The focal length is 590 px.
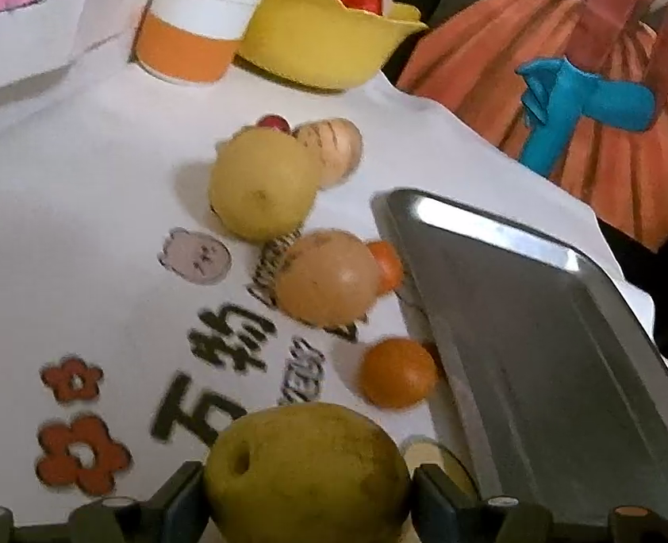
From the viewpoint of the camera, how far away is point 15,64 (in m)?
0.25

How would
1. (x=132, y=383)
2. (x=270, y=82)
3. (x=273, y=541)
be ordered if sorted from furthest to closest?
1. (x=270, y=82)
2. (x=132, y=383)
3. (x=273, y=541)

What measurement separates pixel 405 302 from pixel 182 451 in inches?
6.53

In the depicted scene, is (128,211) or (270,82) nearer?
(128,211)

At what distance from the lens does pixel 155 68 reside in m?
0.42

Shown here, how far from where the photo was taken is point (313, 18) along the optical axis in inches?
18.02

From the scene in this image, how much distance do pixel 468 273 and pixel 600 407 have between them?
0.12 meters

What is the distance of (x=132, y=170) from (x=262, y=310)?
11.6 centimetres

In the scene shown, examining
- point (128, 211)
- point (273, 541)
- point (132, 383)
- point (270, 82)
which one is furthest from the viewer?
point (270, 82)

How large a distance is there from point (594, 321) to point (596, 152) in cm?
64.1

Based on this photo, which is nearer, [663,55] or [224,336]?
[224,336]

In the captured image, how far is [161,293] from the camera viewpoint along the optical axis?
239mm

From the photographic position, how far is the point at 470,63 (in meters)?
0.88

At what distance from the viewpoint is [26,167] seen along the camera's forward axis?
26.5 centimetres

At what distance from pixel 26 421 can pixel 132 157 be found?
19.1 centimetres

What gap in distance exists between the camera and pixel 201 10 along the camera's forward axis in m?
0.39

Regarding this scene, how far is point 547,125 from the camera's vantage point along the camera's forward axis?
3.027ft

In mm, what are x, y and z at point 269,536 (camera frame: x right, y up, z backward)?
(-14, -57, -118)

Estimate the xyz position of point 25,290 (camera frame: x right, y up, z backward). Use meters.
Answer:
(-0.118, -0.005, -0.205)

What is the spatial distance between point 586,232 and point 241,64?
0.39 metres

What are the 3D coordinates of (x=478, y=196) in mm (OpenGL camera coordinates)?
(128, 68, -510)

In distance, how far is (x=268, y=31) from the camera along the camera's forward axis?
1.561 ft

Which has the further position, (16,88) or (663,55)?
(663,55)
